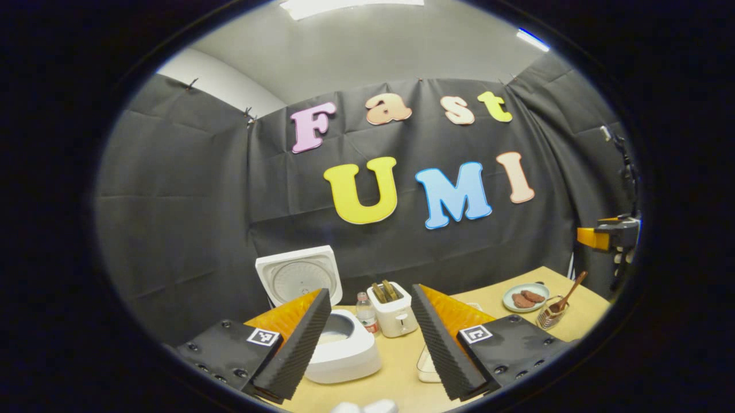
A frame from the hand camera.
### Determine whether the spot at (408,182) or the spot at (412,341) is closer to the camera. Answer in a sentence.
The spot at (412,341) is closer.

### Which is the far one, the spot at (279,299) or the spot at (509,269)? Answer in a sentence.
My answer is the spot at (509,269).

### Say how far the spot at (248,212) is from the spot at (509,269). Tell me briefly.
About 1.576 metres.

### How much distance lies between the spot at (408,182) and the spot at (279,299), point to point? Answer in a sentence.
It comes to 0.789 metres.

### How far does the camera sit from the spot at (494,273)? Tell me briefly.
Estimated at 0.775 metres.

